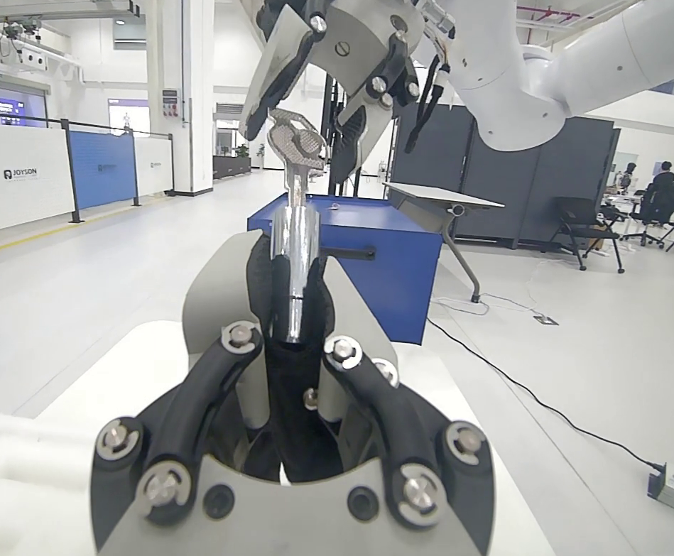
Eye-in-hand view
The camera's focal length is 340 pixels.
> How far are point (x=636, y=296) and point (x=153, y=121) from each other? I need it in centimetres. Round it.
roughly 670 cm
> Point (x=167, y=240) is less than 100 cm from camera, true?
no
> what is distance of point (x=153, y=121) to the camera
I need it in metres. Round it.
roughly 5.25 m
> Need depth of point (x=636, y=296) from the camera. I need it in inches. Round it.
roughly 126 in
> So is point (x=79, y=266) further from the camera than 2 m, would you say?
yes
